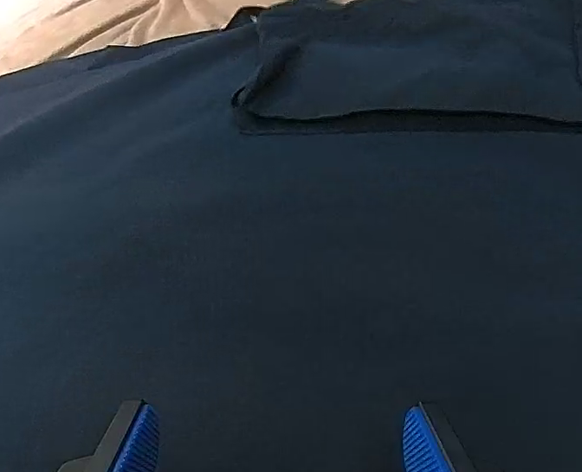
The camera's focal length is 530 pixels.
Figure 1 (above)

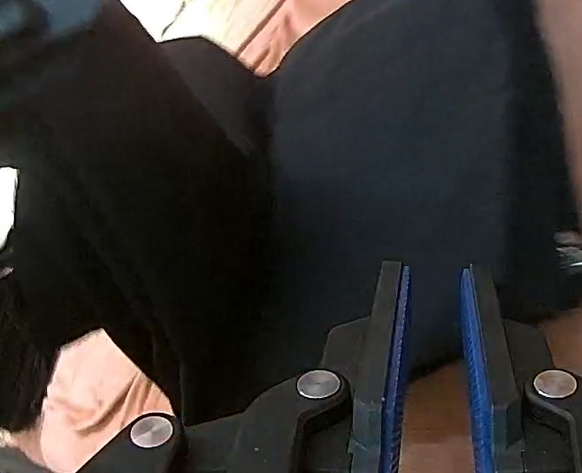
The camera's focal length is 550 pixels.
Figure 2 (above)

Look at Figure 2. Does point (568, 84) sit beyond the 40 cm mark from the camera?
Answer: no
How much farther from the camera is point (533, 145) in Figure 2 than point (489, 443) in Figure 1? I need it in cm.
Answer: 5.9 cm
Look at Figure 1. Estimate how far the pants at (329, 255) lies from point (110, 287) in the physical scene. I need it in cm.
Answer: 7.5 cm
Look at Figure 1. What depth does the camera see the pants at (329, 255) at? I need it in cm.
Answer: 17.0 cm
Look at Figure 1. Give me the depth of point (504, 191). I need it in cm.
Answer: 17.1 cm
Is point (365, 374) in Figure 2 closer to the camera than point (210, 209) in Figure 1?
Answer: yes
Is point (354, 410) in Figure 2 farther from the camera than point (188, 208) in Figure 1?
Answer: no
